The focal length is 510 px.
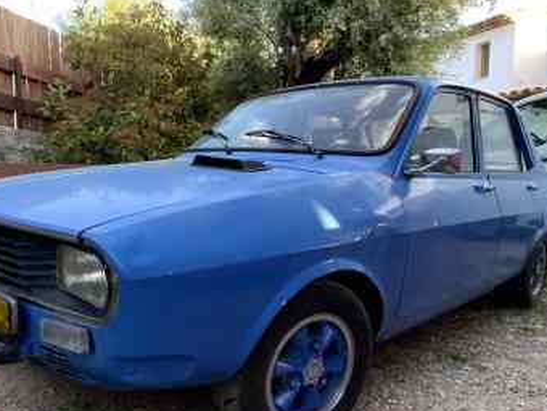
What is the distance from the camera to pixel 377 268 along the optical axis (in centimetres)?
214

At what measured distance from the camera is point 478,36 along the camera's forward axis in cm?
1821

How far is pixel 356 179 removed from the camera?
214 centimetres

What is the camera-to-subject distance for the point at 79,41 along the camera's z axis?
732 centimetres

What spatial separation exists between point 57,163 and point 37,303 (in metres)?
5.63

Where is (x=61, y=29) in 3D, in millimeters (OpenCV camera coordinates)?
(-3494, -2880, 8119)

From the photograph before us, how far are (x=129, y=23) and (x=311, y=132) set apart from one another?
589cm

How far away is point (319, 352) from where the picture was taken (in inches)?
79.2

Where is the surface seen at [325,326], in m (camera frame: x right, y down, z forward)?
(0.20, 0.48, 2.02)

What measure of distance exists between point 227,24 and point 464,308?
651cm

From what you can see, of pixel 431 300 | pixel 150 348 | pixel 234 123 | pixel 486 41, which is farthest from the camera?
pixel 486 41

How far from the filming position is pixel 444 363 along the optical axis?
2.96 meters

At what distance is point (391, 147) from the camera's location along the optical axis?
2.40 metres

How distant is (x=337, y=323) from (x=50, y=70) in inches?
269

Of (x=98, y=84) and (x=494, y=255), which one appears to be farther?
(x=98, y=84)

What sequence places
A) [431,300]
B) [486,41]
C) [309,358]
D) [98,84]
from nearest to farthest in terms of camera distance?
1. [309,358]
2. [431,300]
3. [98,84]
4. [486,41]

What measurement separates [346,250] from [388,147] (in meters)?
0.66

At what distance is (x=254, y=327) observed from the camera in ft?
5.51

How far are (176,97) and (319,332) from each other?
622 centimetres

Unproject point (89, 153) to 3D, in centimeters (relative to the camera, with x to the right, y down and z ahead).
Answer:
(-259, -72, 692)

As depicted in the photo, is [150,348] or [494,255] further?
[494,255]

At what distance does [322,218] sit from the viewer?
1.92 meters
